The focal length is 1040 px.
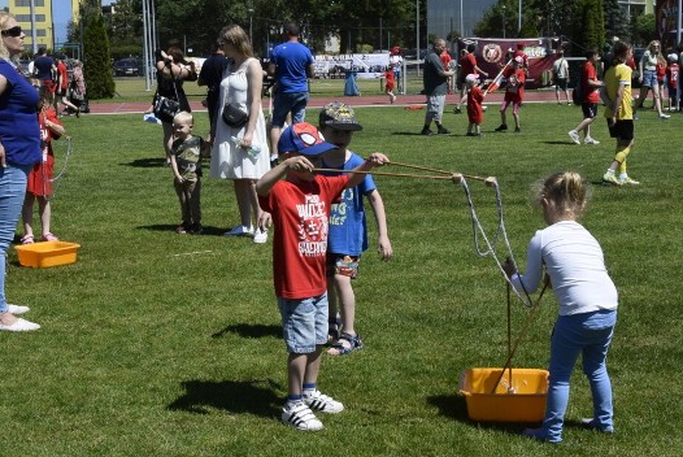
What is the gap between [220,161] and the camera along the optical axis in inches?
391

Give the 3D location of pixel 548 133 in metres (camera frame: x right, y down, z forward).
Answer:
(4.45, -2.05, 22.18)

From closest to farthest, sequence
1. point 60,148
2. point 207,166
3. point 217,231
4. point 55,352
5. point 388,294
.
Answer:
1. point 55,352
2. point 388,294
3. point 217,231
4. point 207,166
5. point 60,148

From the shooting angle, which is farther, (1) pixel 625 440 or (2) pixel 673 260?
(2) pixel 673 260

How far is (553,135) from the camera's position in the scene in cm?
2145

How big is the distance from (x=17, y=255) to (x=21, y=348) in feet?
9.73

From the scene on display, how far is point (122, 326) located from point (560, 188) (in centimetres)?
348

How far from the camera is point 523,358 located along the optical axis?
6353 mm

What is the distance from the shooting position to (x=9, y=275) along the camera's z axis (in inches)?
350

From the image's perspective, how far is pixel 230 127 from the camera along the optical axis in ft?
32.5

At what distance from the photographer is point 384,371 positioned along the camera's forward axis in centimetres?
612

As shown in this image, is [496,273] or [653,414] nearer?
[653,414]

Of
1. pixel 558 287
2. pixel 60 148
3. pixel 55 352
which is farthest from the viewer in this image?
pixel 60 148

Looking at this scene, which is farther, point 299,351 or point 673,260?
point 673,260

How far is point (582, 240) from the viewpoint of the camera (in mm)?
4978

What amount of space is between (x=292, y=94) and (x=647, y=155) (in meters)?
6.51

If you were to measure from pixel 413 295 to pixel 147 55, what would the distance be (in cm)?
4634

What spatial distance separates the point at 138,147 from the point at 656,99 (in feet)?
44.2

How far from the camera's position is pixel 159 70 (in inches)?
571

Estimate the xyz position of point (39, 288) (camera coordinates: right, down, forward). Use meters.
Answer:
(-2.43, 0.49, 8.39)

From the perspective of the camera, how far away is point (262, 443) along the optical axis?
16.5ft

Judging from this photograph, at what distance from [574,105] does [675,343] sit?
26.7 meters

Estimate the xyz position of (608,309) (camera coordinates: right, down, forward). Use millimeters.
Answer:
(1254, 381, 4862)
